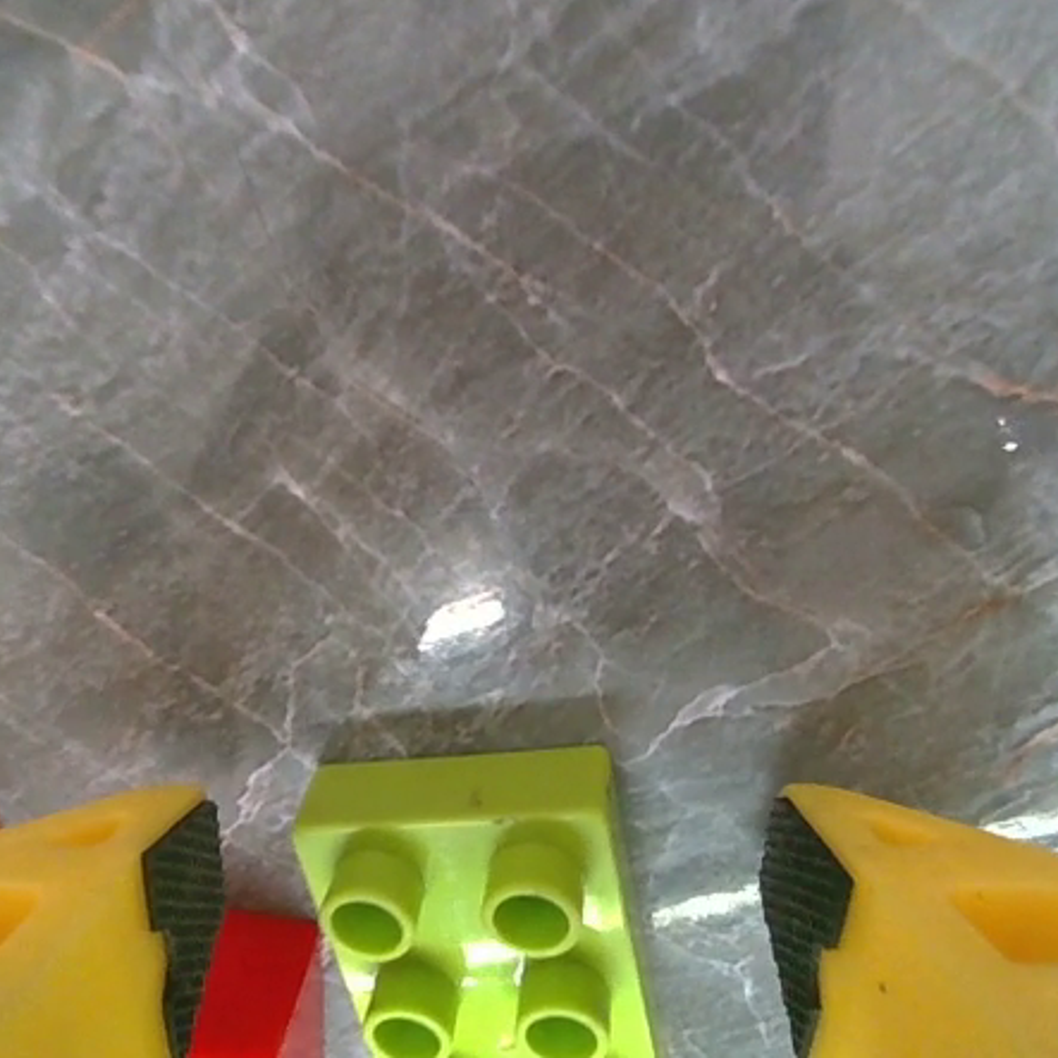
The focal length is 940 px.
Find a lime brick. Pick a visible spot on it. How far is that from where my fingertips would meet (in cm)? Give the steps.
Where the fingertips would meet: at (491, 828), depth ≈ 9.3 cm
Lime brick: at (466, 903), depth ≈ 9.1 cm
Ahead = object depth − fingertip depth = 9.1 − 9.3 = -0.2 cm
Right of the fingertips ≈ -0.2 cm
Down from the fingertips ≈ 0.7 cm
Straight-line distance = √(ahead² + right² + down²) = √((-0.2)² + (-0.2)² + 0.7²) = 0.8 cm
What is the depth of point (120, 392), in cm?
8.5
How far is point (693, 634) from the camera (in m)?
0.087
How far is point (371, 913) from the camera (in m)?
0.092
